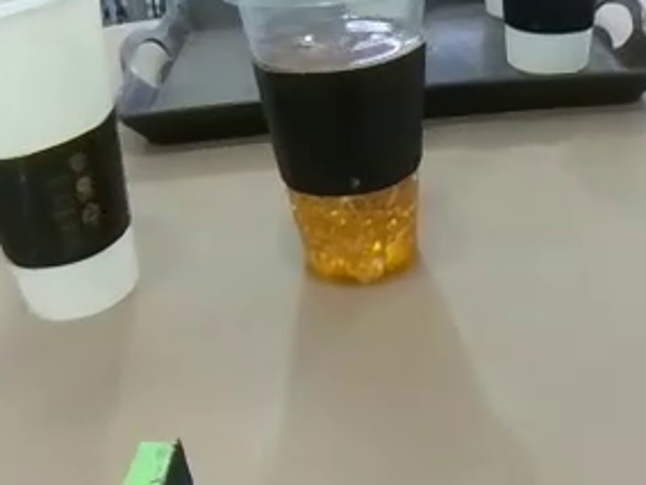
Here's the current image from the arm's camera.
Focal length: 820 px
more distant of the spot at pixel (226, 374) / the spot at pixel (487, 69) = spot at pixel (487, 69)
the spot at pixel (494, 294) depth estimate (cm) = 36.7
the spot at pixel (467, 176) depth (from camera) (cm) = 46.6
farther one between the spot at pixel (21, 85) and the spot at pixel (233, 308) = spot at pixel (233, 308)
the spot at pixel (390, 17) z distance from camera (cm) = 31.2
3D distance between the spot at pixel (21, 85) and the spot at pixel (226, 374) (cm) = 14.5
